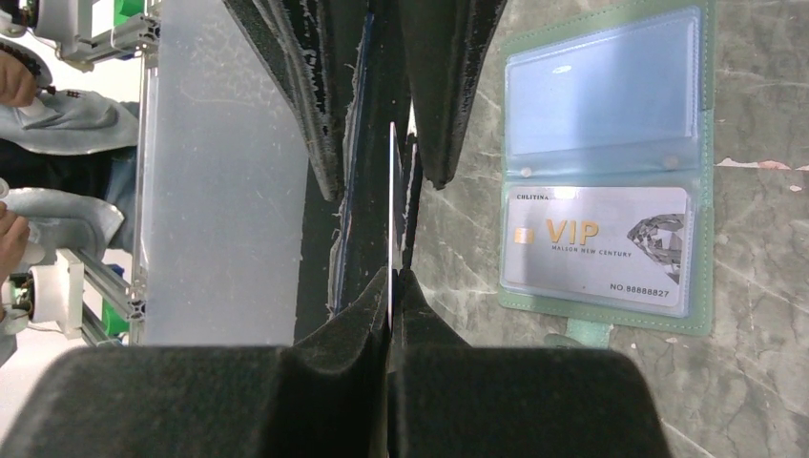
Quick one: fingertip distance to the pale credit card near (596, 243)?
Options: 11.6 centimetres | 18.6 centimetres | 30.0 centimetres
11.6 centimetres
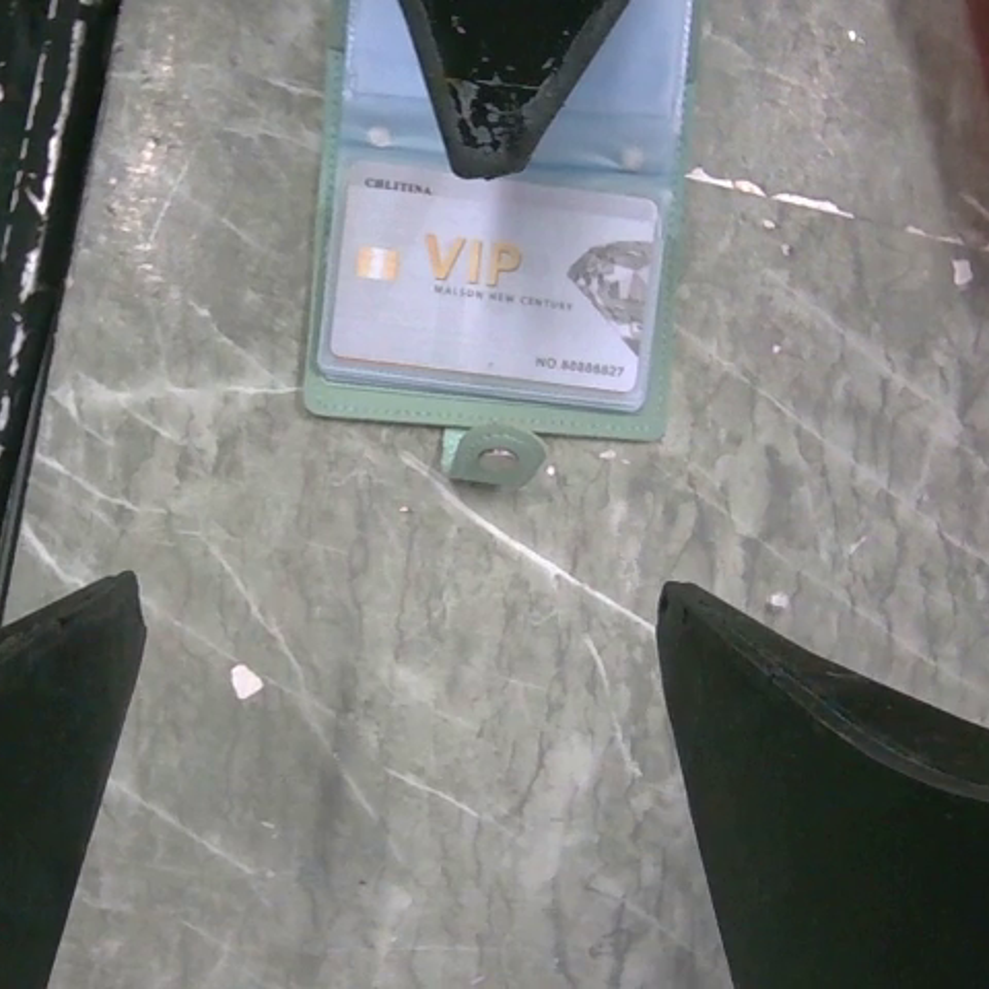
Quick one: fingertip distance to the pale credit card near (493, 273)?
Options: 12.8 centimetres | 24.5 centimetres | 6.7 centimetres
12.8 centimetres
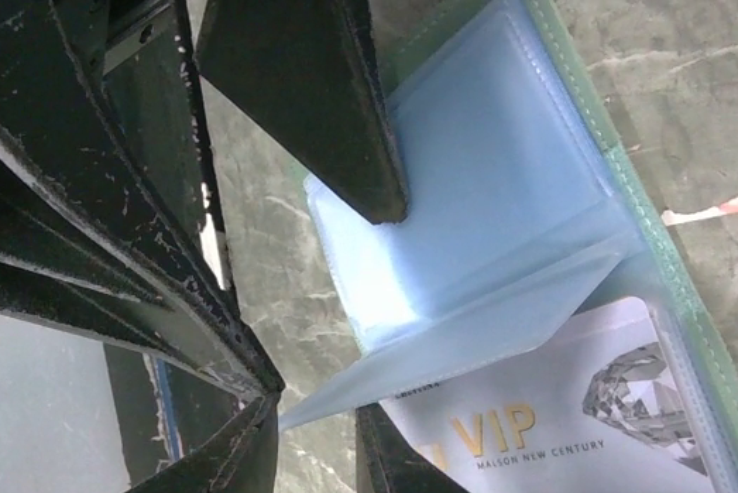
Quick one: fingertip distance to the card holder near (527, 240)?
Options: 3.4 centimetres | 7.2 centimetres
7.2 centimetres
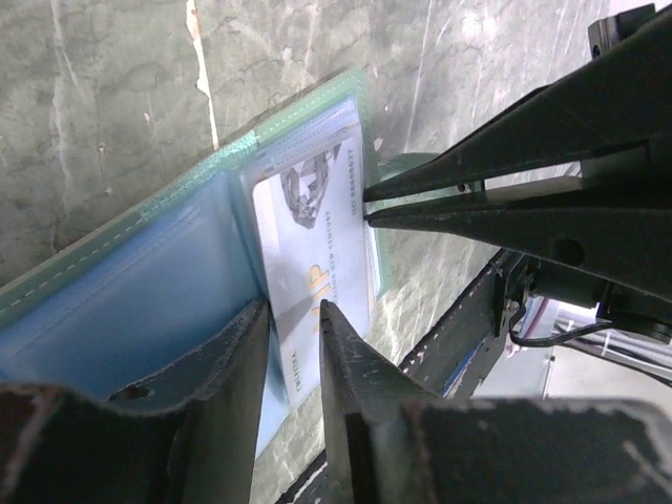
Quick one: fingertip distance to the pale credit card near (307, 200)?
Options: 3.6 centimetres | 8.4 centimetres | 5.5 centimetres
3.6 centimetres
